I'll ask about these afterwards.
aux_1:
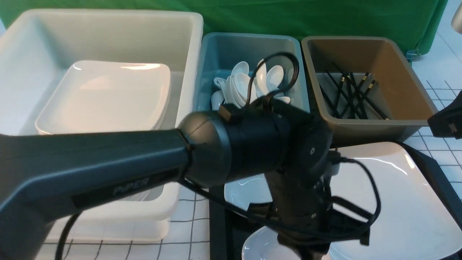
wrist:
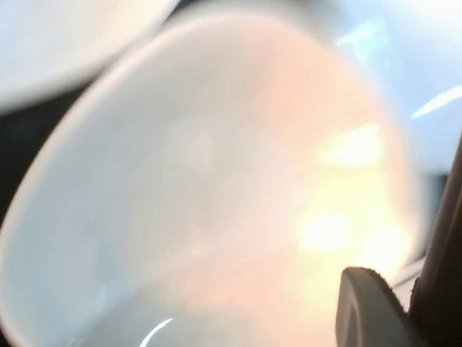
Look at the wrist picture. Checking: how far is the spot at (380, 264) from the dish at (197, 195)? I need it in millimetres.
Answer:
approx. 80 mm
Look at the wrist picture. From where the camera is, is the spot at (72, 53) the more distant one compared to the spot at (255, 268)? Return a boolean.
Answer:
false
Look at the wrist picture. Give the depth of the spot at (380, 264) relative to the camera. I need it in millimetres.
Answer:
approx. 188 mm
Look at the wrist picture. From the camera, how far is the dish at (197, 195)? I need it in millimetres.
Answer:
approx. 164 mm
